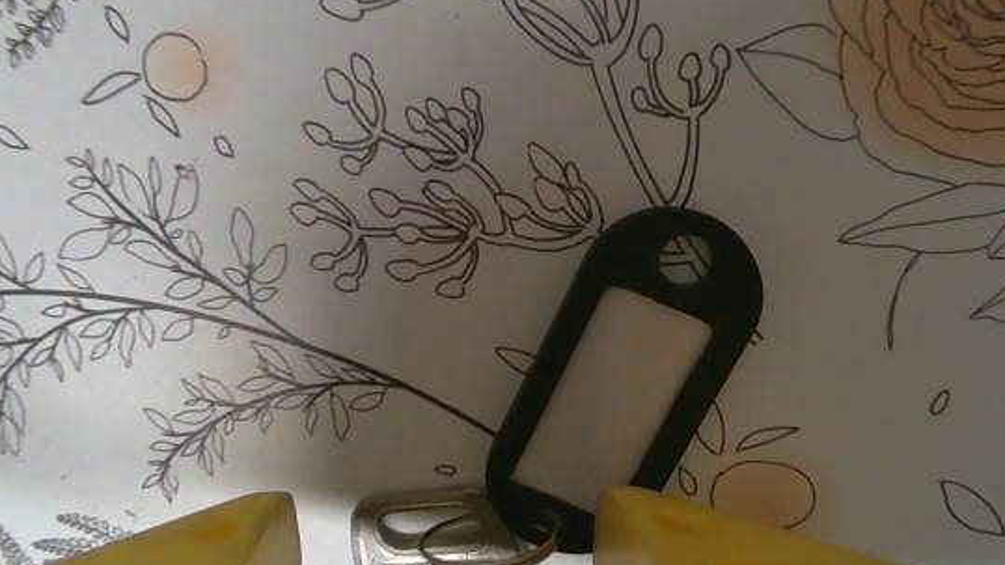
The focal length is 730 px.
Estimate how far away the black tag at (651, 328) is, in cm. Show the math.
Actual size ≈ 4.4 cm
Edge pixels: (556, 519), (707, 217)
Size in the image = √((707 − 556)² + (519 − 217)²) = 338 px
Distance = focal length × actual size / size in the image = 730 × 4.4 / 338 = 9.5 cm
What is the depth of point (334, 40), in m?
0.089
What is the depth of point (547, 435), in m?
0.095
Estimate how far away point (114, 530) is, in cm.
11.5
